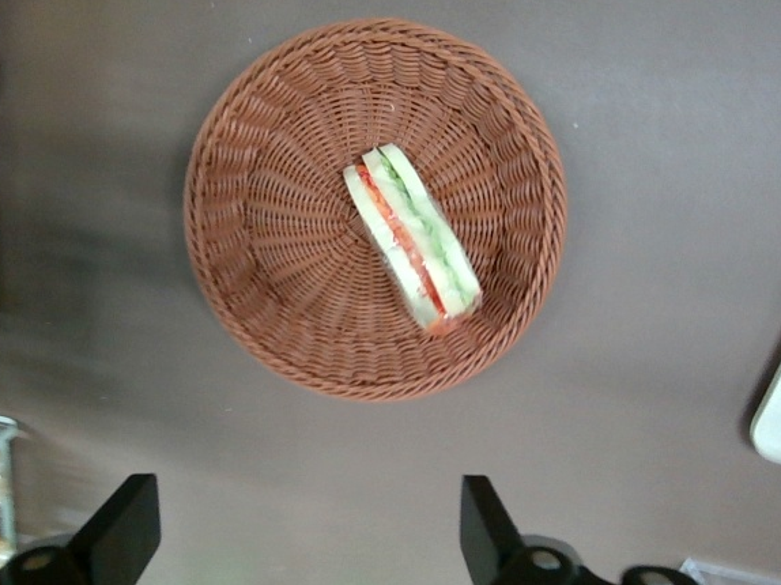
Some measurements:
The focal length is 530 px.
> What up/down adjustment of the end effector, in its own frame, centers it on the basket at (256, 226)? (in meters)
up 0.078
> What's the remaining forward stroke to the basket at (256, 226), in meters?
0.312
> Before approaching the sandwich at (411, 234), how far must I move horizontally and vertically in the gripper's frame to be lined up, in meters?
right 0.054, then up 0.073
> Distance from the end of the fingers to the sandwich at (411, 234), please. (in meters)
0.237
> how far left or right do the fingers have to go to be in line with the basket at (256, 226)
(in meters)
left 0.070
